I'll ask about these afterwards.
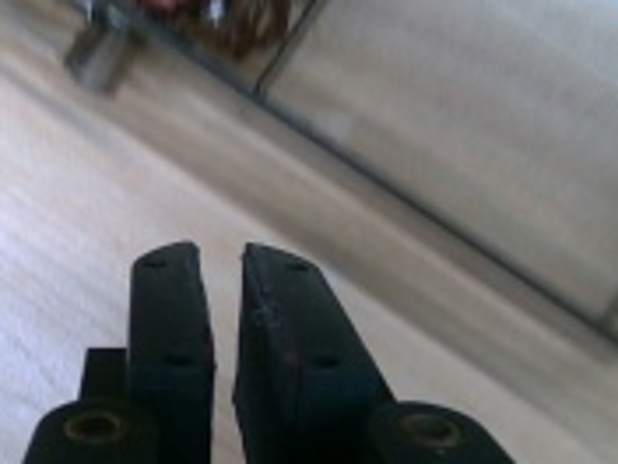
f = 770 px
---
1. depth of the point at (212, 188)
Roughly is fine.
Approximately 0.14 meters
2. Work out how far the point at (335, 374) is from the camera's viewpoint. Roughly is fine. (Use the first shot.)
Approximately 0.08 meters
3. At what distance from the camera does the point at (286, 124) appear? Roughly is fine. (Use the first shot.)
Approximately 0.14 meters
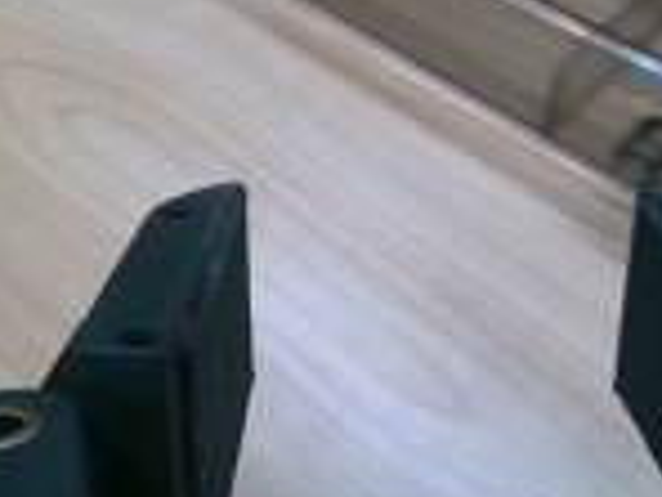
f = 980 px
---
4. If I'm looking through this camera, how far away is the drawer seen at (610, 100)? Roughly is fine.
Approximately 0.18 meters
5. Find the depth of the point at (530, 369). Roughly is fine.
Approximately 0.16 meters
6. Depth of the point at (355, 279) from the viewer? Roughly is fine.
Approximately 0.17 meters
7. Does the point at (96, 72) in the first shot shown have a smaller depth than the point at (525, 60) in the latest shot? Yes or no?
Yes
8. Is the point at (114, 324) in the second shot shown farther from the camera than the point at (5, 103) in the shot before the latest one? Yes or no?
No
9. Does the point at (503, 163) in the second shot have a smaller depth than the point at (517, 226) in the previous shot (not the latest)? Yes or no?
No
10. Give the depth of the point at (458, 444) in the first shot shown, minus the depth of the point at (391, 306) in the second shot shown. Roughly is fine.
-0.10 meters
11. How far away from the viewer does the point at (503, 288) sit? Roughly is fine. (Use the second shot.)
Approximately 0.17 meters
